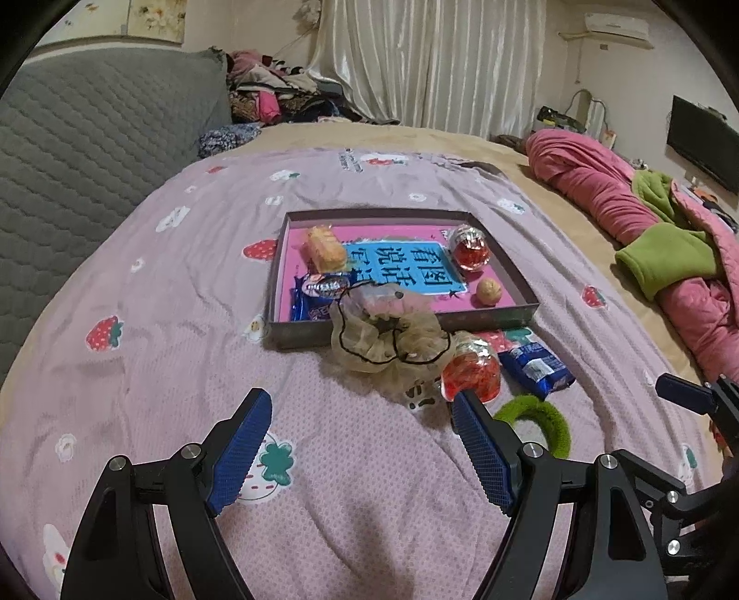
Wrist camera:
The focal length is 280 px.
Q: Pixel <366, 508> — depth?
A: 16.7 centimeters
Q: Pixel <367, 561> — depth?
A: 13.6 centimeters
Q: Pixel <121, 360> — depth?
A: 22.1 centimeters
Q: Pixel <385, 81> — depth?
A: 185.7 centimeters
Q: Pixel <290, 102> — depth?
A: 138.0 centimeters
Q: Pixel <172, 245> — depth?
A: 38.2 centimeters
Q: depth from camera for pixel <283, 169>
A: 61.4 centimeters
